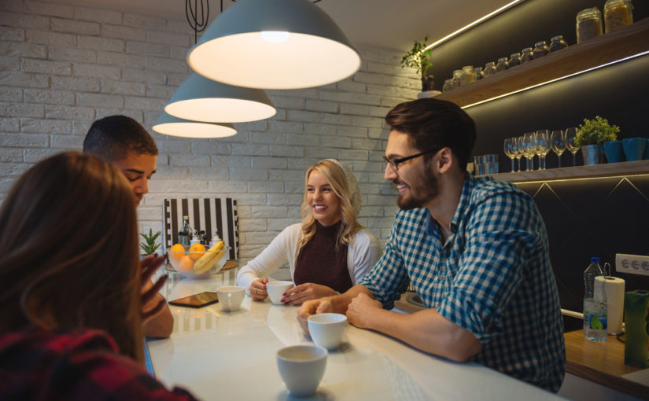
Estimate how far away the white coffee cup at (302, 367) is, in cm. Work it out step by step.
Edges: (302, 344), (302, 397)
Actual size ≈ 9.1 cm
Size in the image = 397 − 344 = 53 px
Focal length ≈ 410 px
Distance = focal length × actual size ÷ size in the image = 410 × 9.1 ÷ 53 = 70.4 cm
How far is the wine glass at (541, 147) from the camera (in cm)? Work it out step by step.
Edges: (541, 130), (541, 169)
Actual size ≈ 21.7 cm
Size in the image = 169 − 130 = 39 px
Distance = focal length × actual size ÷ size in the image = 410 × 21.7 ÷ 39 = 228.1 cm
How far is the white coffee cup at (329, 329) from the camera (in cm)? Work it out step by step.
Edges: (307, 323), (347, 323)
Actual size ≈ 9.2 cm
Size in the image = 347 − 307 = 40 px
Distance = focal length × actual size ÷ size in the image = 410 × 9.2 ÷ 40 = 94.3 cm
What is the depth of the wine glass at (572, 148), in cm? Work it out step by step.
Edges: (569, 127), (575, 165)
Actual size ≈ 20.4 cm
Size in the image = √((575 − 569)² + (165 − 127)²) = 38 px
Distance = focal length × actual size ÷ size in the image = 410 × 20.4 ÷ 38 = 220.1 cm
